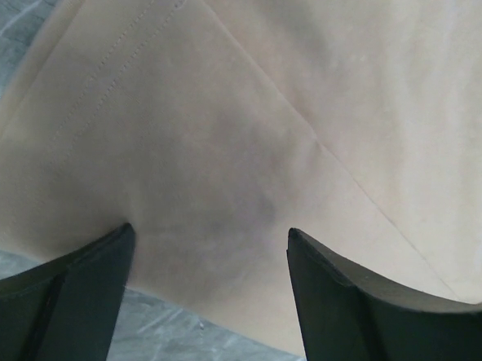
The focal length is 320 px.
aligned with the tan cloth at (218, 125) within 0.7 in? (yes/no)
No
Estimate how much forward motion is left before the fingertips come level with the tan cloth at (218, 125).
Around 3.4 cm
